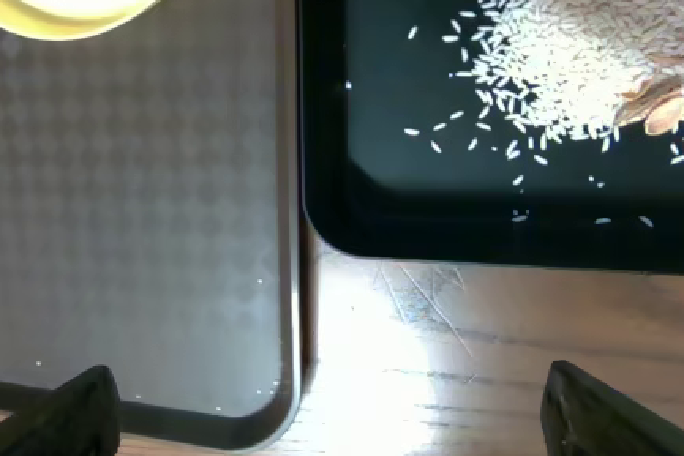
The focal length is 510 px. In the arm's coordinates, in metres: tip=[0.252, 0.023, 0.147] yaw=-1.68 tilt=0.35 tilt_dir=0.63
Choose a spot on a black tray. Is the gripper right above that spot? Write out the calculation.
Black tray: pixel (408, 202)
Where the gripper would land: (393, 255)
Error right in the image ≈ 0.002 m
Error up in the image ≈ 0.017 m
Image right, in the arm's axes = (cos(yaw), sin(yaw)) = (cos(-1.68), sin(-1.68)) = (-0.109, -0.994)
Image up, in the arm's axes = (-sin(yaw), cos(yaw)) = (0.994, -0.109)
Move = error right · image right + error up · image up = 0.002 · (-0.109, -0.994) + 0.017 · (0.994, -0.109) = (0.017, -0.004) m
Goal = tip + move = (0.252, 0.023) + (0.017, -0.004) = (0.269, 0.019) m
Length of the move = √(0.017² + (-0.004)²) = 0.017 m
Lined up (within 0.02 m)? 0.017 < 0.02, so yes
